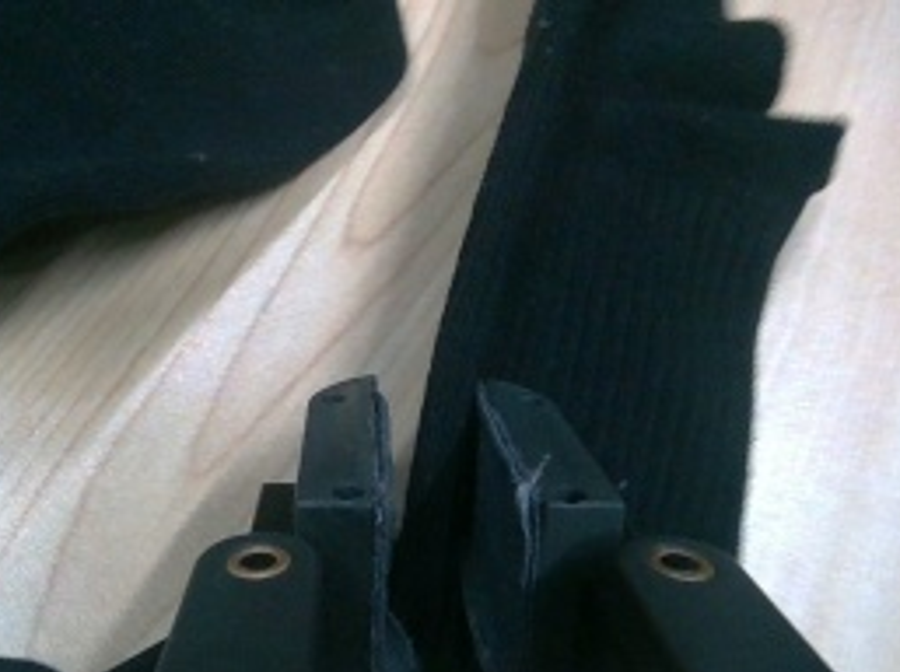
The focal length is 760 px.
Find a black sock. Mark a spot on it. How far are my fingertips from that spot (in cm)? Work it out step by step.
Where the fingertips would meet: pixel (418, 470), depth ≈ 11.4 cm
Black sock: pixel (649, 183), depth ≈ 13.8 cm
Ahead = object depth - fingertip depth = 13.8 - 11.4 = 2.4 cm
Right of the fingertips ≈ 4.4 cm
Down from the fingertips ≈ -5.1 cm
Total distance = sqrt(ahead^2 + right^2 + down^2) = sqrt(2.4^2 + 4.4^2 + (-5.1)^2) = 7.2 cm
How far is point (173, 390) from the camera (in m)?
0.122
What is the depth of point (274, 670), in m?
0.059
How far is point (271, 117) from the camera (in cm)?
13.9
